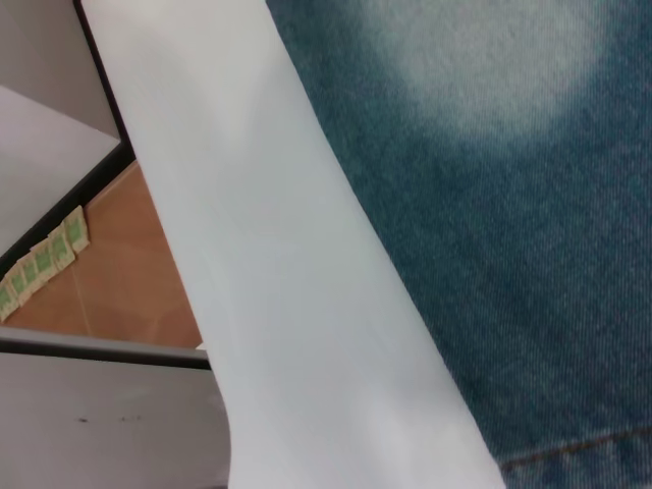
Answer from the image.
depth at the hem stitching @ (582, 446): 20.1 cm.
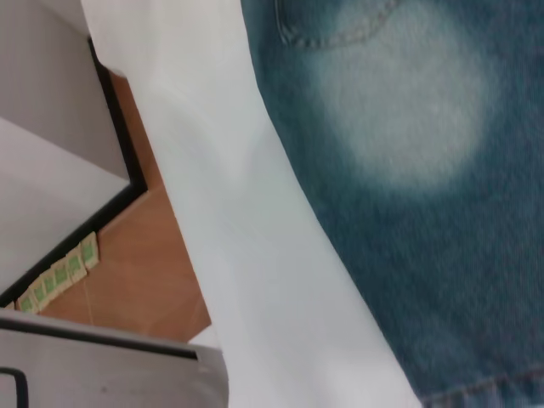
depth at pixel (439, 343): 26.6 cm.
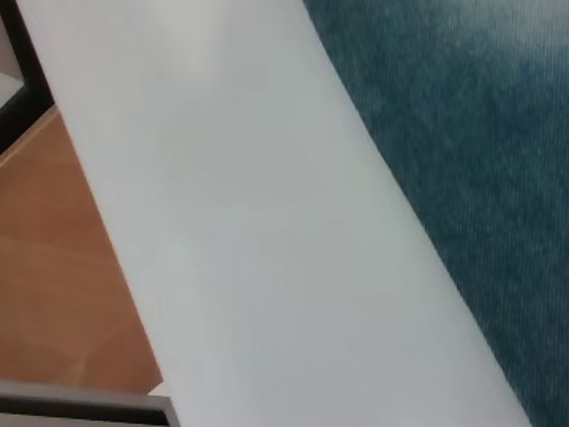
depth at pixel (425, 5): 28.6 cm.
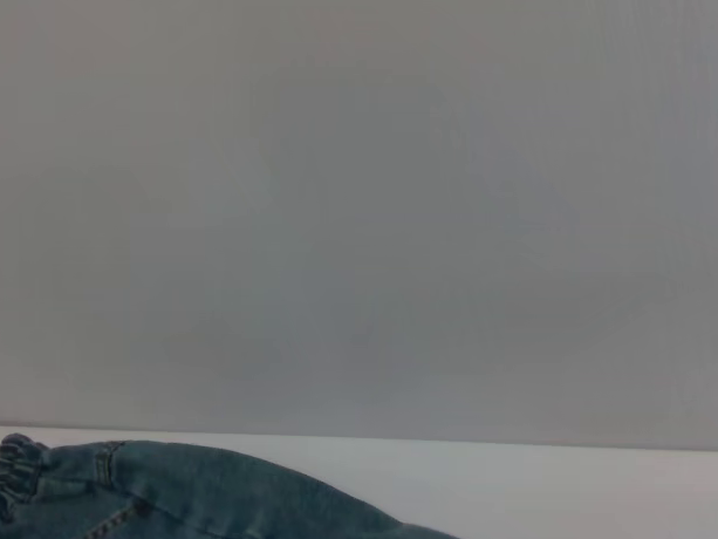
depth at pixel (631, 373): 34.5 cm.
